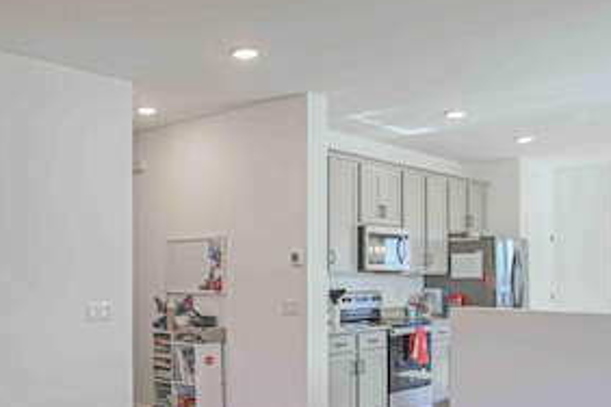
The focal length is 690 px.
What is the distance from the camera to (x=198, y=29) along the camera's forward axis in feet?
12.7

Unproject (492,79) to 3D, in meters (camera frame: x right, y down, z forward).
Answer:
(1.26, -0.84, 5.18)

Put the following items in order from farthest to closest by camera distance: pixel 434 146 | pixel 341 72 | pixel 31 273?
pixel 434 146
pixel 341 72
pixel 31 273

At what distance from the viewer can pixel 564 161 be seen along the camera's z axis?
900 cm

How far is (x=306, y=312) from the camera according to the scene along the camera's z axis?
5.14 metres

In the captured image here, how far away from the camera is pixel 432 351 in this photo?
23.0 ft

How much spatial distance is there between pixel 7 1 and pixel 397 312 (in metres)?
5.00

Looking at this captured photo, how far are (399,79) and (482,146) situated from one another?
302cm

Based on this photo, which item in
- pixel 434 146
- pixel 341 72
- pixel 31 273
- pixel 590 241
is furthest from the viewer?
pixel 590 241

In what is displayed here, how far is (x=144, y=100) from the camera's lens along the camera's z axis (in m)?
5.34

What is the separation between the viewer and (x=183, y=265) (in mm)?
5908

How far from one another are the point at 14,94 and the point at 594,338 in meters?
3.59

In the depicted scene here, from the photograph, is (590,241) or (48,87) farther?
(590,241)

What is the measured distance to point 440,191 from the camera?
7830mm

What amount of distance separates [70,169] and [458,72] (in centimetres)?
267

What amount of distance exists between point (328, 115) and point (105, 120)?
2.02 m

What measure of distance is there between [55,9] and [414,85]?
106 inches

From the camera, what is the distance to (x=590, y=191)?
371 inches

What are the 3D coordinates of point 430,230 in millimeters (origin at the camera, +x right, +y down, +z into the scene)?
(1270, 313, 7593)

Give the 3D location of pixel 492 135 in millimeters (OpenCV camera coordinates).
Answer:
(1781, -634, 7245)

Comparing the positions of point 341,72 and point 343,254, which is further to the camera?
point 343,254

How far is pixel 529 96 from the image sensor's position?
5.71 metres
